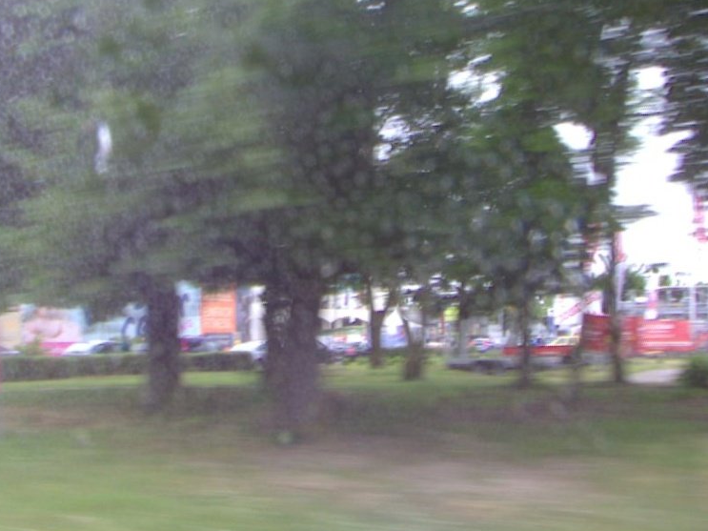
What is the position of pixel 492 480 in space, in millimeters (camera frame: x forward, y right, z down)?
(9387, 1365, 2074)

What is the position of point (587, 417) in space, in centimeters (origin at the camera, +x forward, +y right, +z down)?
(1807, 436, 278)

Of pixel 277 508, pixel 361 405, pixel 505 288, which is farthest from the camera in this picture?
pixel 505 288

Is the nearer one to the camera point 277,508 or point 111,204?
point 277,508

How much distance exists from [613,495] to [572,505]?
4.06ft

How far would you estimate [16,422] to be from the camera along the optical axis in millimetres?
15232

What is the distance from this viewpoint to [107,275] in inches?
398

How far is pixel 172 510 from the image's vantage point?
24.0 feet

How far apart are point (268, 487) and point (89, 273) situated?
3.08 metres

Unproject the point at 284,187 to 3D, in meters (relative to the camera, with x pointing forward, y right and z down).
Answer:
(9.45, -0.71, -0.75)

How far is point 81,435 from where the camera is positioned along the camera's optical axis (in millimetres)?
13400

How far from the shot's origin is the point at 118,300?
10099mm

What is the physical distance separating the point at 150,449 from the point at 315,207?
3884 millimetres

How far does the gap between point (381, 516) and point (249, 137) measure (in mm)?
3293

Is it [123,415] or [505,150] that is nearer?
[123,415]

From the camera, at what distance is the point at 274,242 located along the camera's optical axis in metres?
9.68

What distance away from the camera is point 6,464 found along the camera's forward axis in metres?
10.0

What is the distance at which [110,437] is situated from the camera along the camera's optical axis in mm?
13219

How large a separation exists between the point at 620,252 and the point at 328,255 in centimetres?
1582

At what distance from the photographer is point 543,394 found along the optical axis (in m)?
22.7

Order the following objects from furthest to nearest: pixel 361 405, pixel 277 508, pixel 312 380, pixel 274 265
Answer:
pixel 361 405 > pixel 312 380 > pixel 274 265 > pixel 277 508

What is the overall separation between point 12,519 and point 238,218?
3.33 m

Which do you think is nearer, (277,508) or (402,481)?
(277,508)
